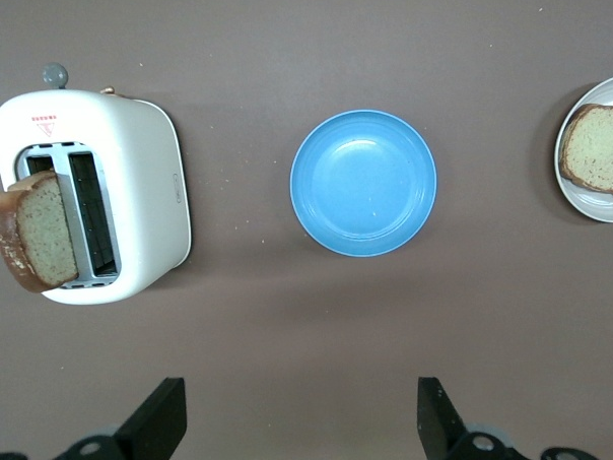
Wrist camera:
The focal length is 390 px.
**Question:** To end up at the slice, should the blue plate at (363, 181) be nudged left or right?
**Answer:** Left

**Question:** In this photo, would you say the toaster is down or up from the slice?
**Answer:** Up

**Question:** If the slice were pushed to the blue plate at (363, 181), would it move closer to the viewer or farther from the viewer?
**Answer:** Farther

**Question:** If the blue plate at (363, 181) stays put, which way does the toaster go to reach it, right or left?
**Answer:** Right

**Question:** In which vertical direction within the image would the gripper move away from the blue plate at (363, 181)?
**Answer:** Down

